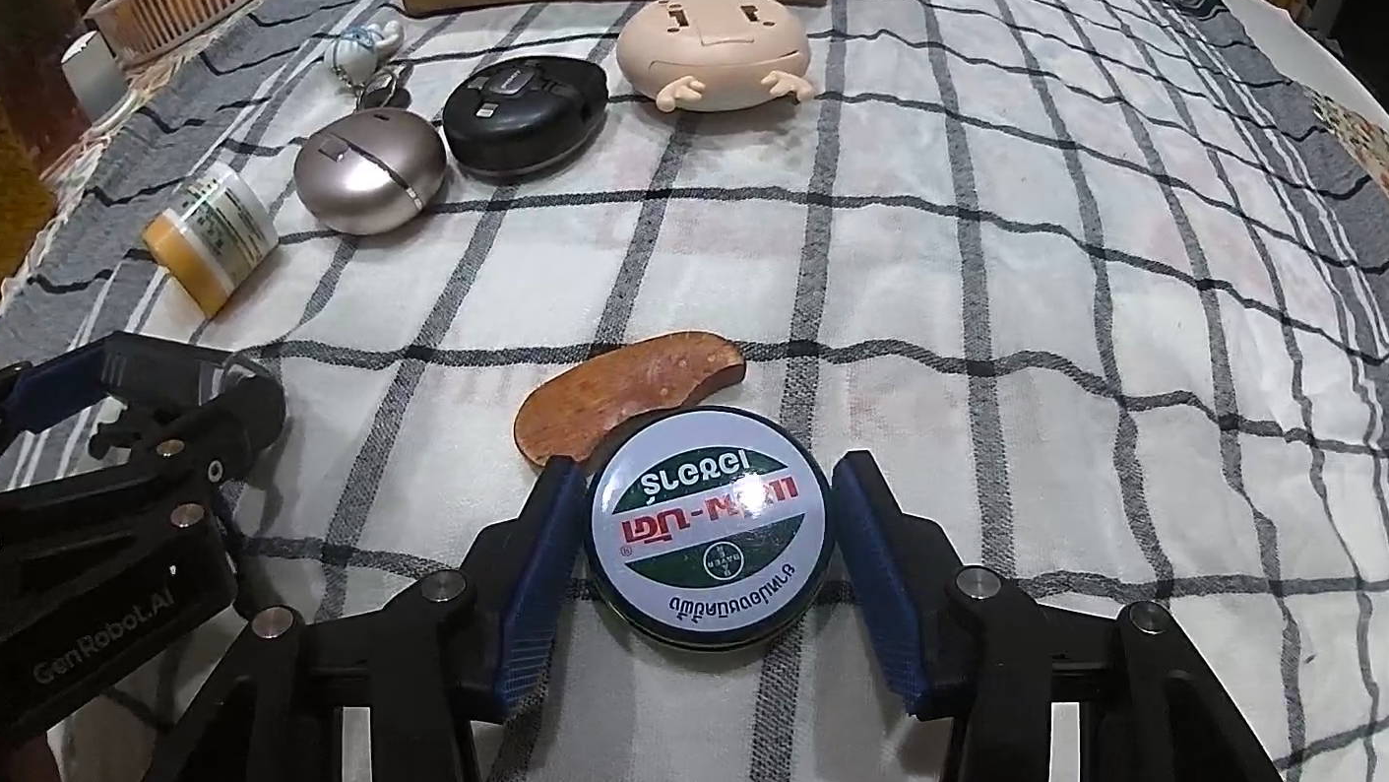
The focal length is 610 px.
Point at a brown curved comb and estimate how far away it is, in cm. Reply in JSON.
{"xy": [630, 403], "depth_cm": 13.5}
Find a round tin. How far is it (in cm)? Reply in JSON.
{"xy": [711, 526], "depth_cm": 10.6}
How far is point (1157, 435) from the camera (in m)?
0.14
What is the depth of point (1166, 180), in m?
0.20
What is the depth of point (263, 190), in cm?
19.8
